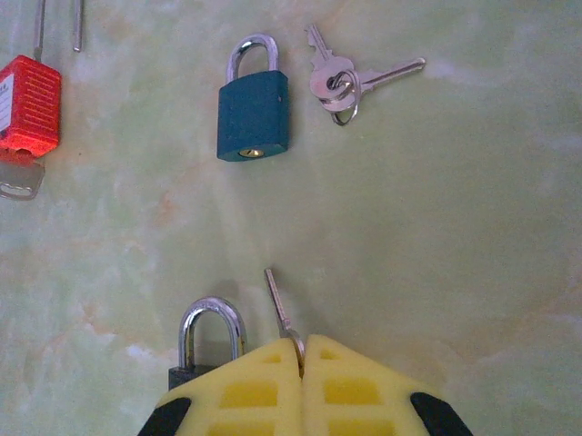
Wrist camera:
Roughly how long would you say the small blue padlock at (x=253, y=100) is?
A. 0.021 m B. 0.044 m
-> B
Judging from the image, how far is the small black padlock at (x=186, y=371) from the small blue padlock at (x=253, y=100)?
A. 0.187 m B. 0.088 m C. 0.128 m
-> B
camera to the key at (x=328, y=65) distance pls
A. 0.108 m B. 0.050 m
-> A
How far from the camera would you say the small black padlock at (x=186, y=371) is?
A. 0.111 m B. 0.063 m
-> A
